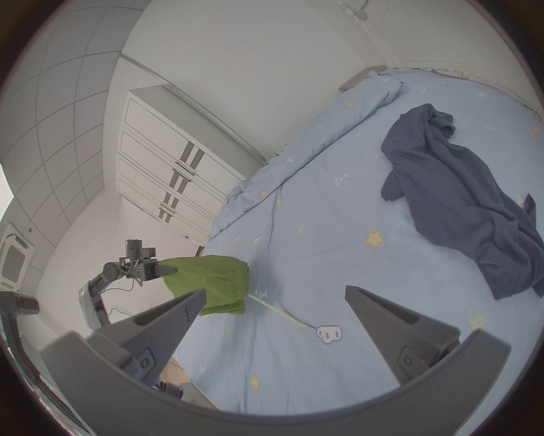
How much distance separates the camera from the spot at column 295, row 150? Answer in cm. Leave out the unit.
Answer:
69.1
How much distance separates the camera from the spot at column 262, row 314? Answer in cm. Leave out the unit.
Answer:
35.6
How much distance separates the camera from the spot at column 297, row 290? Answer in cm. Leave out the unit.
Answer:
32.7
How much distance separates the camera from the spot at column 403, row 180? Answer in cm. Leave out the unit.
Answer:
23.2
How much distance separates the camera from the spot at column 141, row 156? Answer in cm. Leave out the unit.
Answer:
121.6
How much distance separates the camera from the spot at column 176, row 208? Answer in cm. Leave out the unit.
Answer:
177.2
